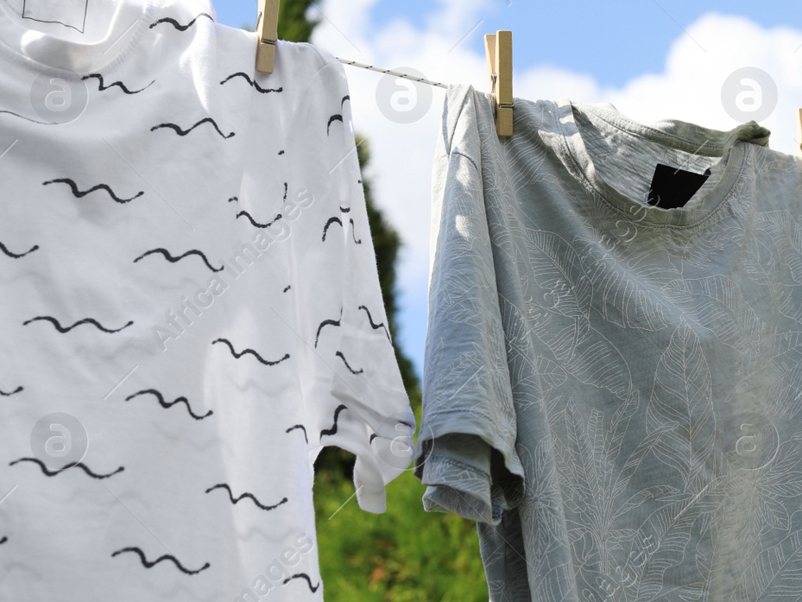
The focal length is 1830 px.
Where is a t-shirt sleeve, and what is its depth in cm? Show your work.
Pixel: (342, 289)
Edges: (308, 57), (375, 509)
Size in the image = √((375 - 308)² + (509 - 57)²) = 457 px
True size ≈ 25.2 cm
Distance from the camera = focal length × true size / size in the image = 1830 × 25.2 / 457 = 100.9 cm
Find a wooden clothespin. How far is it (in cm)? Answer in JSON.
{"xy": [267, 17], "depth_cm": 102.4}
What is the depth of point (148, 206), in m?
0.97
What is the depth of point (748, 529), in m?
1.07
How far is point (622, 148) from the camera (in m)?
1.12
